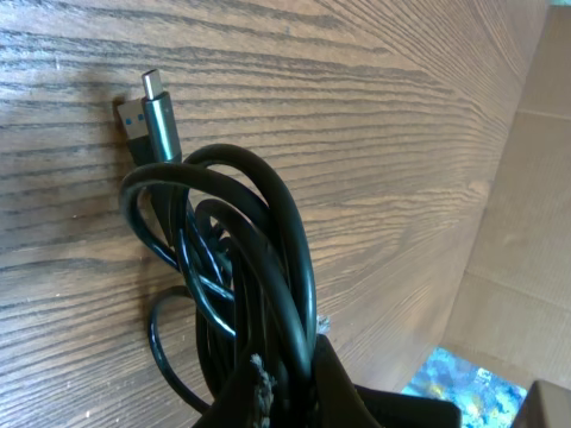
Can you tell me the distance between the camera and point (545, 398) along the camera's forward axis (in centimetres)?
13.8

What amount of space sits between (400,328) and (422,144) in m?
0.303

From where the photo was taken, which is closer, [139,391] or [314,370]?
[314,370]

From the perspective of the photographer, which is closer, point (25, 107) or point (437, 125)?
point (25, 107)

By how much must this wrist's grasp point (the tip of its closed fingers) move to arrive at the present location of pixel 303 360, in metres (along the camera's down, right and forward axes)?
(-0.004, 0.002, -0.016)

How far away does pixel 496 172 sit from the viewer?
0.845 meters

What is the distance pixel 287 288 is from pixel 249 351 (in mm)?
15

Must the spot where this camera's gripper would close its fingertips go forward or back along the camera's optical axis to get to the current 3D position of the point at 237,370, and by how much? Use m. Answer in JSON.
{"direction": "back", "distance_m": 0.024}

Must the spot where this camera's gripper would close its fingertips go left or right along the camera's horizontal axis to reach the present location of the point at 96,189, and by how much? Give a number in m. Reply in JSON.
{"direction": "left", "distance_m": 0.072}

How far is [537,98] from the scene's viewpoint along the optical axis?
2.570 ft

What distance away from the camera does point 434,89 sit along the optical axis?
1.286ft

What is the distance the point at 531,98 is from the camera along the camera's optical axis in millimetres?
789

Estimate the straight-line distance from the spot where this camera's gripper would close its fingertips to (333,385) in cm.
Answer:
3.0

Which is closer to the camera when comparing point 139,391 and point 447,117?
point 139,391

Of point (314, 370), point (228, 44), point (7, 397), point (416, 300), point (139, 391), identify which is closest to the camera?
point (314, 370)

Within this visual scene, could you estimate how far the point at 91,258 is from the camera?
152mm

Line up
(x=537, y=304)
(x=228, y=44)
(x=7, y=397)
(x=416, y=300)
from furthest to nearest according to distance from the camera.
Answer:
(x=537, y=304)
(x=416, y=300)
(x=228, y=44)
(x=7, y=397)

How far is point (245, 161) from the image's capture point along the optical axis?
0.096 metres

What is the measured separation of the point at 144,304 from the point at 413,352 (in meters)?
0.663

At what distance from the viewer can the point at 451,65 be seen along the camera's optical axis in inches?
16.07

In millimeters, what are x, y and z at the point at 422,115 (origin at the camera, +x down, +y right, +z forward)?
(-100, 140, 387)

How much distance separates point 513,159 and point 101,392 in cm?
89.2

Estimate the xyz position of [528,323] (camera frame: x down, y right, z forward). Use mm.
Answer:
(247, 546, 841)

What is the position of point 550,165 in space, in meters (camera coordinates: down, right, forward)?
(-0.101, 0.553, 0.783)

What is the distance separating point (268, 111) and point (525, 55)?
716 millimetres

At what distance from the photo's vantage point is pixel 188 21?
153mm

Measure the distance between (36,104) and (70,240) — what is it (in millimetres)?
49
